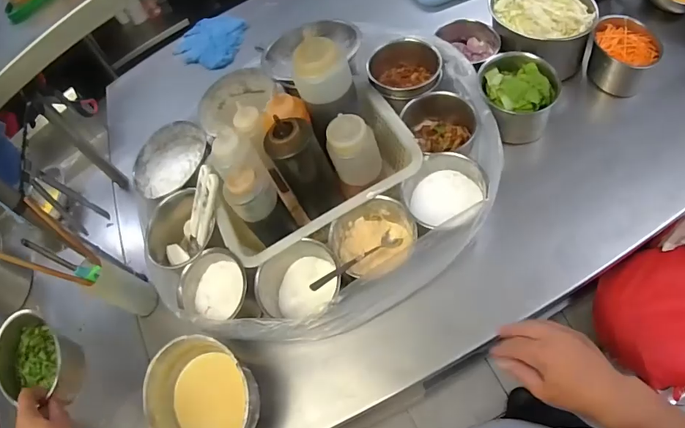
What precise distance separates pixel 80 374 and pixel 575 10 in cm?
96.9

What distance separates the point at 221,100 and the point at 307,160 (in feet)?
1.146

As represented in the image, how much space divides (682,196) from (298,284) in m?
0.670

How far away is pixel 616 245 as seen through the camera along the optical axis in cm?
63.5

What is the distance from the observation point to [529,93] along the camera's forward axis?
2.070ft

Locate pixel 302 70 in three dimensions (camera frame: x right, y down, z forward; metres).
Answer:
(-0.057, -0.188, 0.576)

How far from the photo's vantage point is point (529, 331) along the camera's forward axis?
46.4 cm

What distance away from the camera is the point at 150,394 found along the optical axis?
1.902 ft

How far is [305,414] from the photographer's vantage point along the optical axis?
2.044 feet

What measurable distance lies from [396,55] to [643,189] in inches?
19.86

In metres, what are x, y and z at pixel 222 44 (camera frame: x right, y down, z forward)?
(-0.300, -0.407, 1.015)

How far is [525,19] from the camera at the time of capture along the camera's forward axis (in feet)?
2.282

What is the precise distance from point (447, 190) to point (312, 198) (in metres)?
0.202

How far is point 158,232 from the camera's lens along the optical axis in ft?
2.498

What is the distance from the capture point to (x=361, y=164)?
658 millimetres

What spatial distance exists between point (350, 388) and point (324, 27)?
613 mm

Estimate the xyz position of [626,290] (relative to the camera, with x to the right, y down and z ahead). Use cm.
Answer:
(67.3, 17.9, 91.5)

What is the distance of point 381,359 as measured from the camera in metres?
0.642
